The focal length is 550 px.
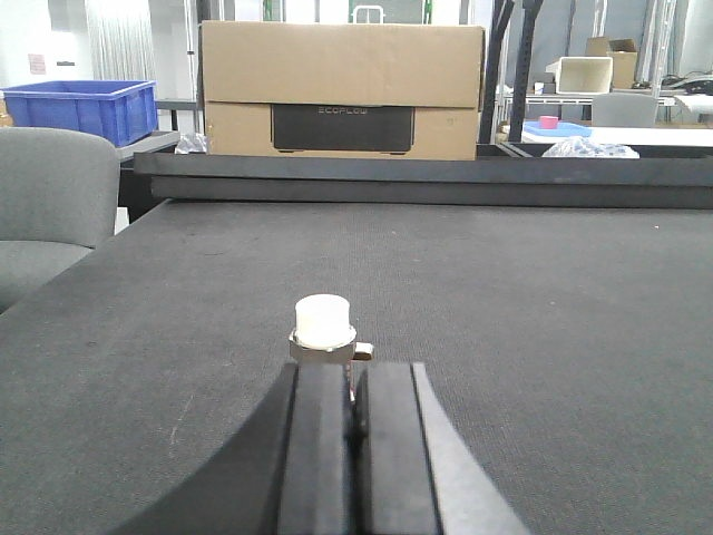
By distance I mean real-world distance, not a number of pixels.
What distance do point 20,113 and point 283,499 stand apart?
1.47 m

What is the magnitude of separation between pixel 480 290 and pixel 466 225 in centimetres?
24.6

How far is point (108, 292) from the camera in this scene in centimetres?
57.6

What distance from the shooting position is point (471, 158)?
93.0cm

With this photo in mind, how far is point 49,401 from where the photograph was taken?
1.281 ft

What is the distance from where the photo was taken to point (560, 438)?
361mm

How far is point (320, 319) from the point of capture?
322mm

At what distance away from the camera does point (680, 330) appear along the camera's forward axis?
1.665 feet

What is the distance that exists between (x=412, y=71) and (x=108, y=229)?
0.67 m

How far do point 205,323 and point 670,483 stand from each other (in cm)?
37.3

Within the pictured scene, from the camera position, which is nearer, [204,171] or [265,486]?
[265,486]

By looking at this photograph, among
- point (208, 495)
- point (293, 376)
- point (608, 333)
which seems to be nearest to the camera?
point (208, 495)

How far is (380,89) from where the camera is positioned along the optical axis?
90.0 cm

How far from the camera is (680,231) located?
79.6 centimetres

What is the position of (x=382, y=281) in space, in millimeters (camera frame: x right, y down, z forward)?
(43, 43, 608)

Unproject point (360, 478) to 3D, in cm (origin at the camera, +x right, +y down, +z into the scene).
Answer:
(0.2, 3.2, 7.6)

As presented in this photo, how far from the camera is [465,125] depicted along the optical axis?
3.000 feet

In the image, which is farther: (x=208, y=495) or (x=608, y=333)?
(x=608, y=333)

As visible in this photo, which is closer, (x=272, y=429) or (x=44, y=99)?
(x=272, y=429)

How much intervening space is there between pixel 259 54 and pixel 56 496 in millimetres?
740

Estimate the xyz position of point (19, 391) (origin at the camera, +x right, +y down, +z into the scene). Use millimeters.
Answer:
(-236, 108, 403)

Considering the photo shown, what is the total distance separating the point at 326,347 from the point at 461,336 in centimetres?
20.5

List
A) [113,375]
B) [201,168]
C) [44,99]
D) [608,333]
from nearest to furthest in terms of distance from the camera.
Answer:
[113,375], [608,333], [201,168], [44,99]
